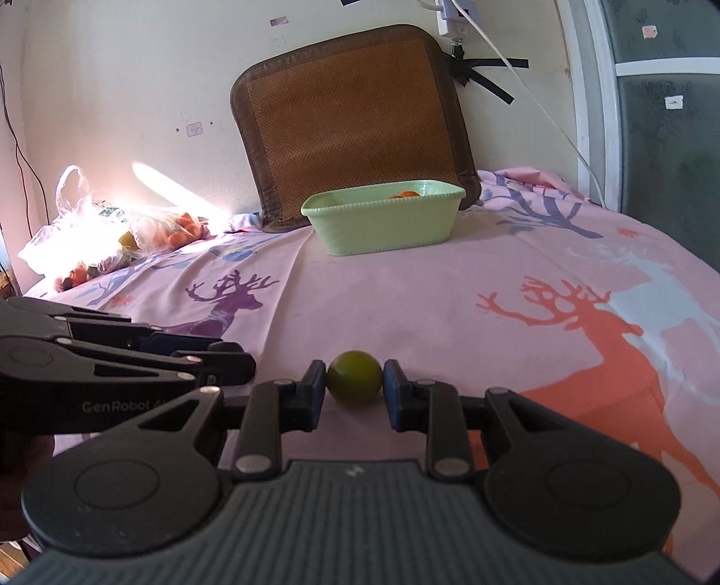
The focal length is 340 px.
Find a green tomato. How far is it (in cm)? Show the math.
Position in the image: (354, 377)
Edges: (354, 350), (354, 408)
Span in pixels = 408 - 350 = 58 px
Real span ≈ 2.5 cm
Depth = focal length × real span / span in pixels = 340 × 2.5 / 58 = 14.7 cm
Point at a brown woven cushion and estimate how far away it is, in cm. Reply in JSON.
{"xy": [356, 122], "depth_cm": 52.5}
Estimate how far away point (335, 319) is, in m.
0.231
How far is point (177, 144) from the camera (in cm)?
55.9
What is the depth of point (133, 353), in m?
0.119
